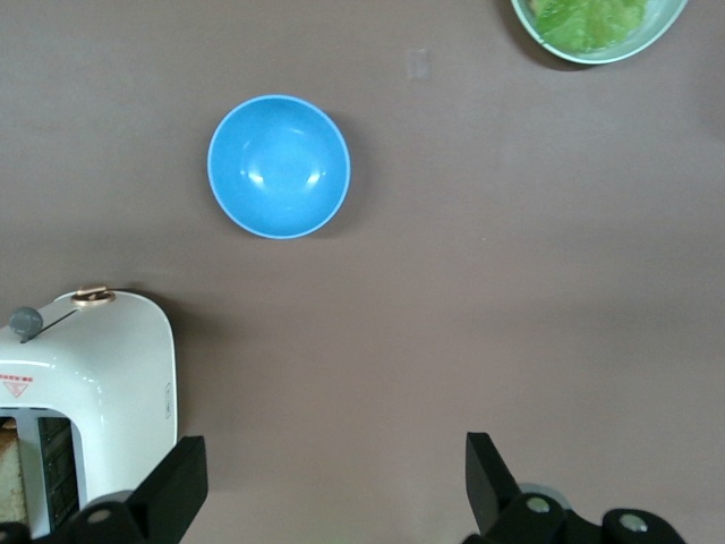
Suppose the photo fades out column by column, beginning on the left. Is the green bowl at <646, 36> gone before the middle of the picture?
no
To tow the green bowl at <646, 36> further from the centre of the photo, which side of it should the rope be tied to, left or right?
right
